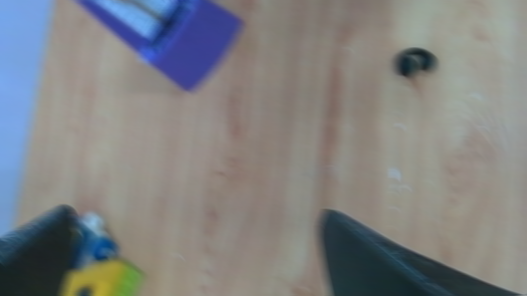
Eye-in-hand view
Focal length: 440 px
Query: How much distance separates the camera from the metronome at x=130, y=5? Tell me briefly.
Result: Seen from the camera, the metronome at x=130, y=5 lies at a depth of 0.377 m.
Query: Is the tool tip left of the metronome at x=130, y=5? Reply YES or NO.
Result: NO
